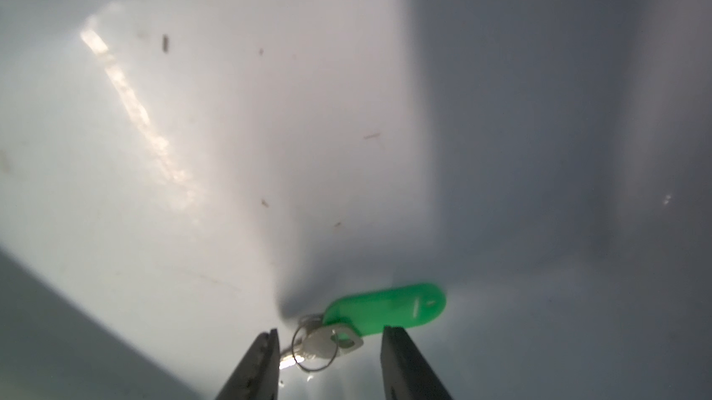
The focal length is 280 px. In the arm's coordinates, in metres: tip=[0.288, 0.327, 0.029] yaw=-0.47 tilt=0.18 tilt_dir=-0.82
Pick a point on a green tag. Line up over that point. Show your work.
Green tag: at (386, 308)
Going straight down, the gripper lands at: (330, 324)
Offset right in the picture ≈ 0.021 m
Offset up in the picture ≈ 0.005 m
Picture right, in the arm's axes = (cos(yaw), sin(yaw)) = (cos(-0.47), sin(-0.47)) = (0.892, -0.453)
Picture up, in the arm's axes = (-sin(yaw), cos(yaw)) = (0.453, 0.892)
Move = offset right × picture right + offset up × picture up = 0.021 × (0.892, -0.453) + 0.005 × (0.453, 0.892) = (0.021, -0.005) m
Goal = tip + move = (0.288, 0.327) + (0.021, -0.005) = (0.309, 0.322) m
Distance to move = √(0.021² + (-0.005)²) = 0.022 m
Lined up to begin with (within 0.02 m)? 0.022 ≥ 0.02, so no
